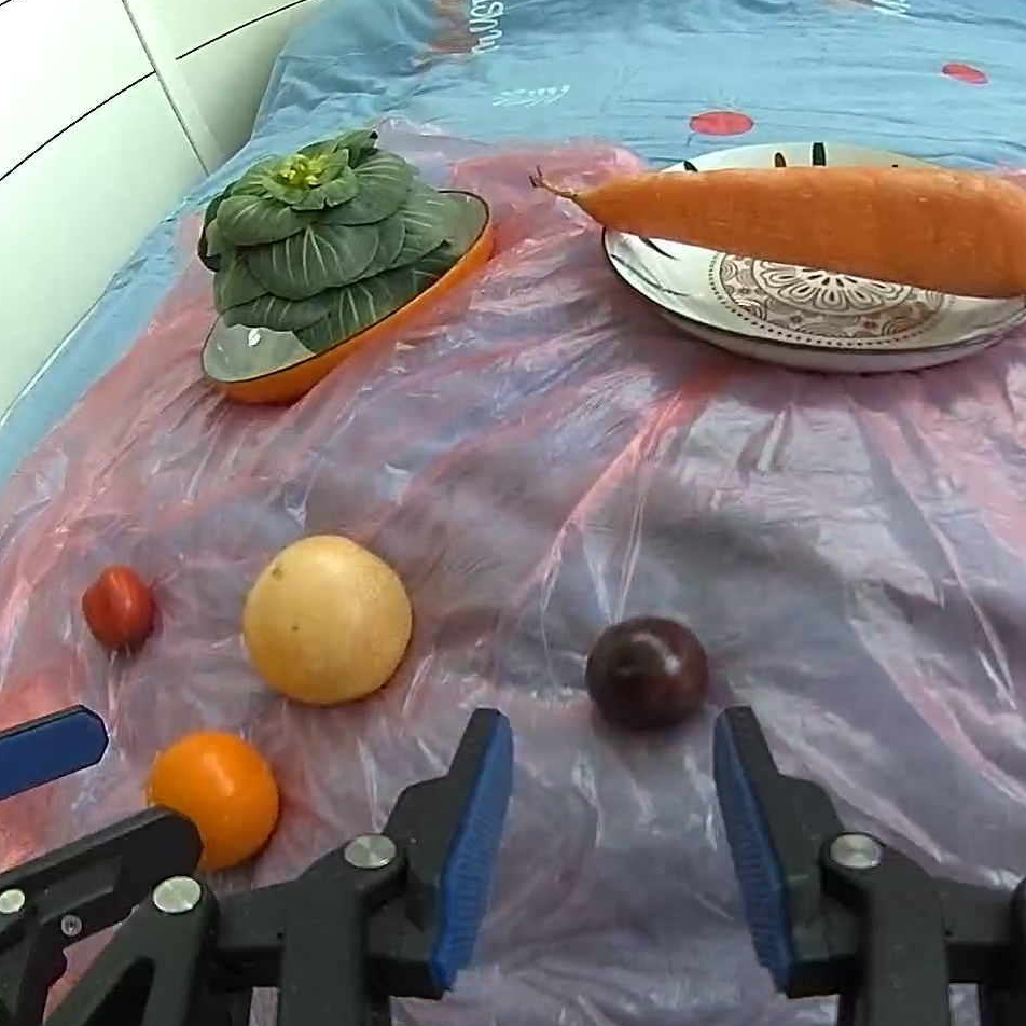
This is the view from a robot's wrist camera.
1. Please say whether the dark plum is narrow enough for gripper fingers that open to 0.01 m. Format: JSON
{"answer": false}
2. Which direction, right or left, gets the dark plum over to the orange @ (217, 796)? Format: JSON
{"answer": "left"}
